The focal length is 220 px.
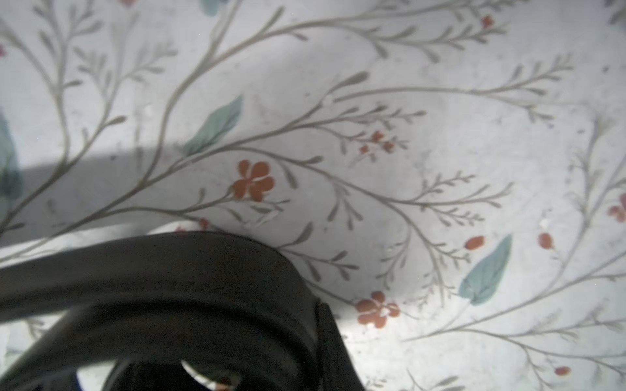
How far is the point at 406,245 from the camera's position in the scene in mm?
92

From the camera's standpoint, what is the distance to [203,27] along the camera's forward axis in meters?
0.07

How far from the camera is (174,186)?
8.3 centimetres

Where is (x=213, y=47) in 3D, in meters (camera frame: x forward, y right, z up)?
(0.074, -0.030, 0.045)

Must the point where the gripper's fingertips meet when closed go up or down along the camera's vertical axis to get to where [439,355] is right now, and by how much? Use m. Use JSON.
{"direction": "down", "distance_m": 0.023}

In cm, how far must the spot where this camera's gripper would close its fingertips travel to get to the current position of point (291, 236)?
3.5

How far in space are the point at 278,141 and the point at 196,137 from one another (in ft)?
0.10

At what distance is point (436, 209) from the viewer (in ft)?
0.29

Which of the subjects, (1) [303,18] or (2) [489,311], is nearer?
(1) [303,18]

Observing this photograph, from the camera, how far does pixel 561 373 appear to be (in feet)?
0.36

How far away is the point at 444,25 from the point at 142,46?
10.2 centimetres

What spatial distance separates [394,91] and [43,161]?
12.9 centimetres

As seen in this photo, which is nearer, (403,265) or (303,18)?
(303,18)

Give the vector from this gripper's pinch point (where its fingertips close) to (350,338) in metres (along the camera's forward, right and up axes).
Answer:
(0.006, 0.021, -0.013)

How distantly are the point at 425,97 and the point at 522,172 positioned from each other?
1.96 inches

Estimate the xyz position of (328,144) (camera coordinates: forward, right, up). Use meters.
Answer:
(0.082, 0.009, 0.016)

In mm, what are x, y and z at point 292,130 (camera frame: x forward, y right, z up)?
(80, -4, 21)

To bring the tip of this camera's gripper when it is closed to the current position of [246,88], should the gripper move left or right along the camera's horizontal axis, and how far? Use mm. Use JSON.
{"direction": "left", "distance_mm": 21}

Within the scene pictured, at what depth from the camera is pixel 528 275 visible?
9.8cm

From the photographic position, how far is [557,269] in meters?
0.10

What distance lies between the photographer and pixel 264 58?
7.5cm

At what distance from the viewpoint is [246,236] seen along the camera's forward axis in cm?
8.8

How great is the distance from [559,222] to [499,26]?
0.08 m

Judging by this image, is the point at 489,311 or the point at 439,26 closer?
the point at 439,26

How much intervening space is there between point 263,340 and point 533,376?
5.63 inches
